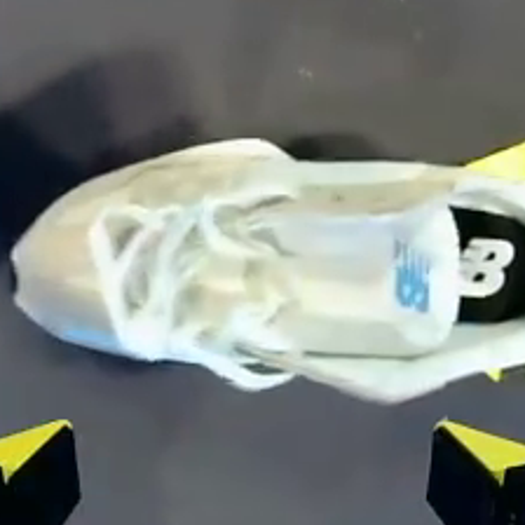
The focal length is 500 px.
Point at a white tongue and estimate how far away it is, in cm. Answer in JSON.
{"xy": [366, 284], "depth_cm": 18.0}
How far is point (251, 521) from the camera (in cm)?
29.1
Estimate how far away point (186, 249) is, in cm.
18.8
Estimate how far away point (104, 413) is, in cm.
28.6
